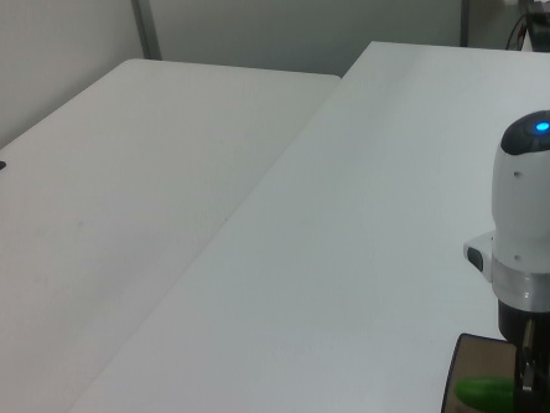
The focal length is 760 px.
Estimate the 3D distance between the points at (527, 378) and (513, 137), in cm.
25.5
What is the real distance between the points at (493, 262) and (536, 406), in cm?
16.1
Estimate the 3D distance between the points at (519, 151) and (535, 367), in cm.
24.1
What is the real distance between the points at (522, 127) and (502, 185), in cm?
5.4
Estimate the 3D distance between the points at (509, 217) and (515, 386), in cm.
18.8
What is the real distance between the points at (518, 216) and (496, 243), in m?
0.058
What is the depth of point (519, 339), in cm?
76.4
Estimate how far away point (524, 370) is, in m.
0.775
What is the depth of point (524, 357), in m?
0.773
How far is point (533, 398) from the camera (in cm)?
76.5
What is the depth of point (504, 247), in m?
0.714
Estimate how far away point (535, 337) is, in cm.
75.5
